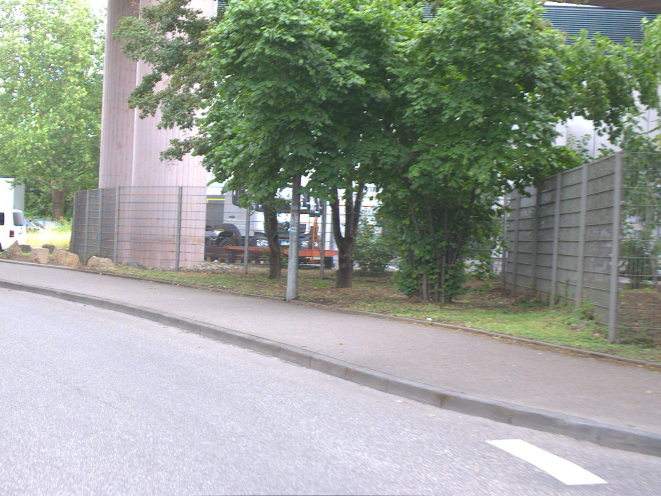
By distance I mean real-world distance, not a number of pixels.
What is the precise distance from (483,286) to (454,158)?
837cm

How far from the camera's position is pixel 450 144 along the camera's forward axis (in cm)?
2103

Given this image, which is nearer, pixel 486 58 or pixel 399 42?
pixel 486 58

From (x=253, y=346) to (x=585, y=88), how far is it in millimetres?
8760

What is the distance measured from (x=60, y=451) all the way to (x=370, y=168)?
13003 mm

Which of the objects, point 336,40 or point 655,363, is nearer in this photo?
point 655,363

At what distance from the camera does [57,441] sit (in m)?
9.77

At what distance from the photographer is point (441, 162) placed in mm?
20983

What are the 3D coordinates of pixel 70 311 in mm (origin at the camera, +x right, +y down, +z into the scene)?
(-4054, 980, 22015)

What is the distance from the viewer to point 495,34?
65.4 ft

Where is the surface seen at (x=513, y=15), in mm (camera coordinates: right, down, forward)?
(2543, -3205, 19686)

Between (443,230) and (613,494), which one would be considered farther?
(443,230)

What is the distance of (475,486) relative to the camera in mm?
8188

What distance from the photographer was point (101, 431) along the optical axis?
397 inches

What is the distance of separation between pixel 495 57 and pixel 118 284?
1097 cm

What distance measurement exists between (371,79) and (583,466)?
1230 cm

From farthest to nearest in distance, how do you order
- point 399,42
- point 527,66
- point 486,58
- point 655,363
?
point 527,66
point 399,42
point 486,58
point 655,363

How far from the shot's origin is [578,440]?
9.64m

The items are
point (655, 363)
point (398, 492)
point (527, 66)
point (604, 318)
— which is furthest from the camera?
point (527, 66)

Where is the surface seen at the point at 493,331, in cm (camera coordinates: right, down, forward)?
(201, 103, 1755)

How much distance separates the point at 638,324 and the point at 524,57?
15.8 feet

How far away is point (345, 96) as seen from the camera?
20.6m

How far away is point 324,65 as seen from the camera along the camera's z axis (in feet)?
66.1
